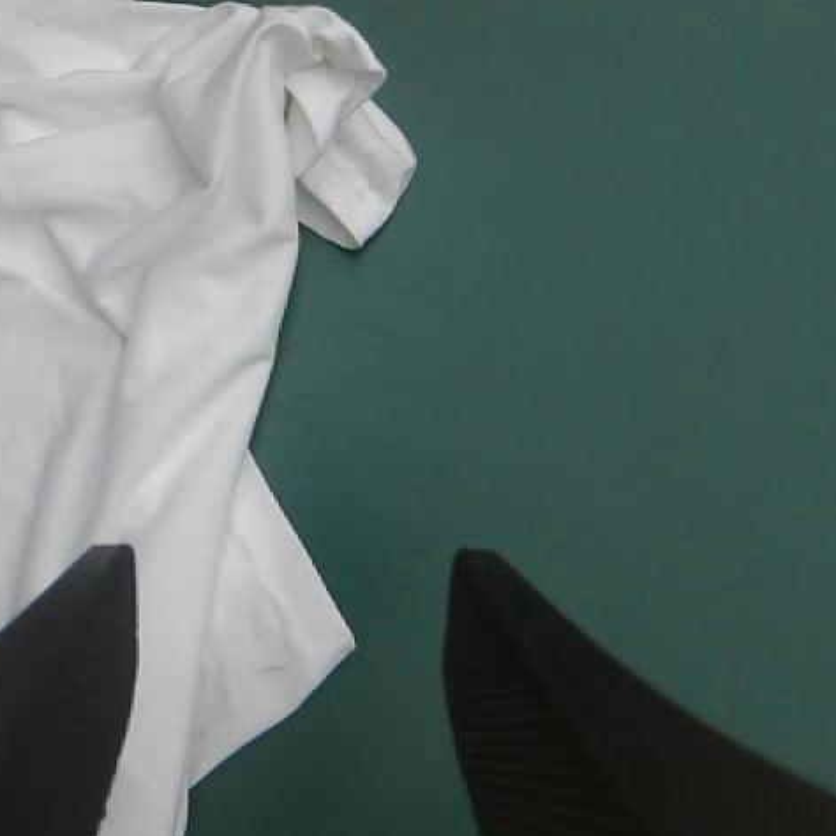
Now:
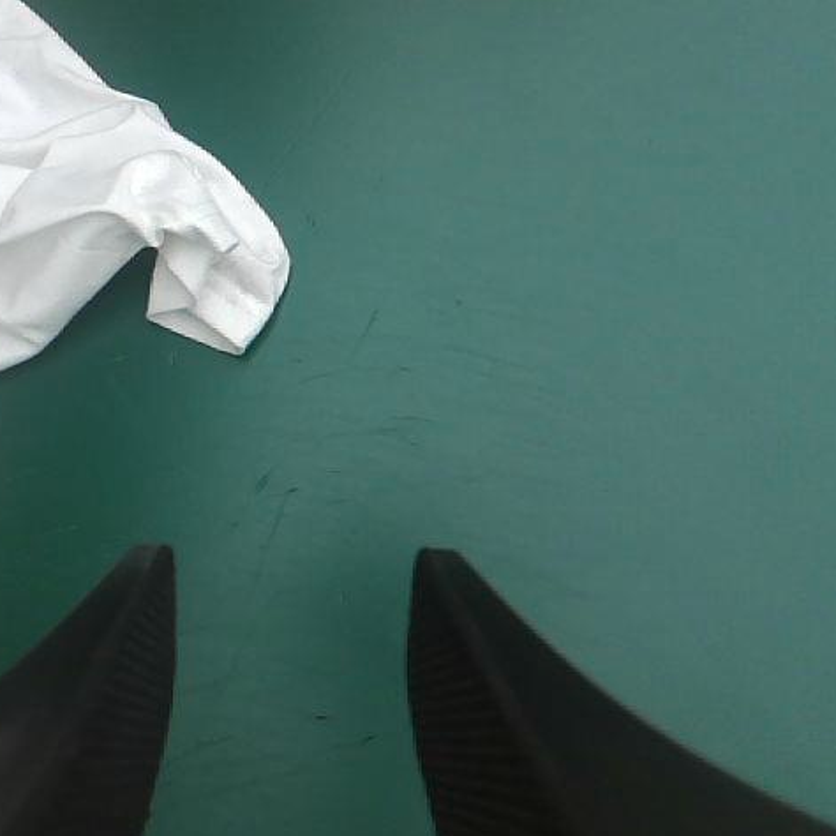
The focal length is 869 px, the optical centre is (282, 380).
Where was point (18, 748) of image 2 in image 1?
on the gripper
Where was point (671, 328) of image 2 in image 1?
[558, 301]
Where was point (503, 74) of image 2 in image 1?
[392, 40]
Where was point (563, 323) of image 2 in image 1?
[454, 297]
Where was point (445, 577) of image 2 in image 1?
on the gripper
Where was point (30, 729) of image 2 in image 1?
on the gripper
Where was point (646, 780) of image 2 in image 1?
on the gripper
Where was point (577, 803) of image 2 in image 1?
on the gripper
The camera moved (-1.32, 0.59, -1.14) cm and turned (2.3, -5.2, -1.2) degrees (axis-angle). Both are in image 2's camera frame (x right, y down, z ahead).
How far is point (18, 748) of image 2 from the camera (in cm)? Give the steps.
Same point in image 1: it moves with the camera, so can't triangulate
Estimated depth ~ 7.2 cm
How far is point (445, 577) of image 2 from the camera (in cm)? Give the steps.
Same point in image 1: it moves with the camera, so can't triangulate
Estimated depth ~ 10.8 cm
